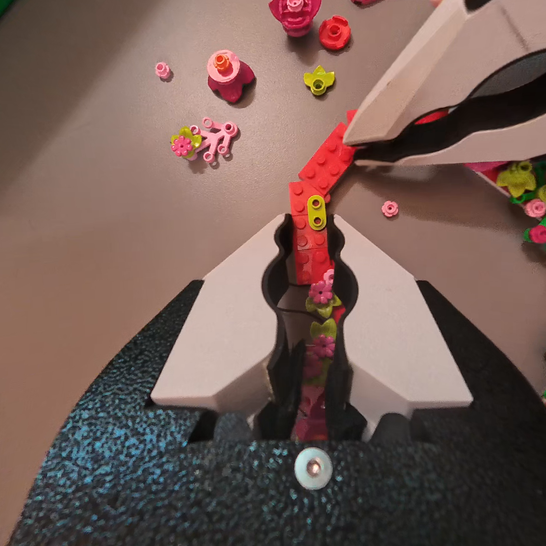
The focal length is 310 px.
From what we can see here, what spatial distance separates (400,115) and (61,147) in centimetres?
17.6

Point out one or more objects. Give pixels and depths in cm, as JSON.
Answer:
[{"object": "curved red brick strip", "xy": [324, 160], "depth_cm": 13.9}]

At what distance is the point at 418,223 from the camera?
0.142 meters

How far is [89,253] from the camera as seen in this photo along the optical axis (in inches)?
6.94

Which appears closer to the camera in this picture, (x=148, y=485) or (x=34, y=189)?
(x=148, y=485)

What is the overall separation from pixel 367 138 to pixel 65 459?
12.4 centimetres

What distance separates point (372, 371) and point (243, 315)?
3.5cm

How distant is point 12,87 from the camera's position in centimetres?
18.6

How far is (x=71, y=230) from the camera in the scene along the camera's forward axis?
0.178 metres

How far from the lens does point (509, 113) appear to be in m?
0.091

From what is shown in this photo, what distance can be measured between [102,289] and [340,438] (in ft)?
0.451

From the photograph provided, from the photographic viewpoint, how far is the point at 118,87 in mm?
173

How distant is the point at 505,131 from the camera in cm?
9.1

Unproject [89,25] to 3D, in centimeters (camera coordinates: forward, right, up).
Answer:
(17.6, -9.9, 13.7)

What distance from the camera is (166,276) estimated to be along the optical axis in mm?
168

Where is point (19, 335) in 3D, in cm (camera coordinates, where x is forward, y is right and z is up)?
(18.4, -12.8, -3.1)
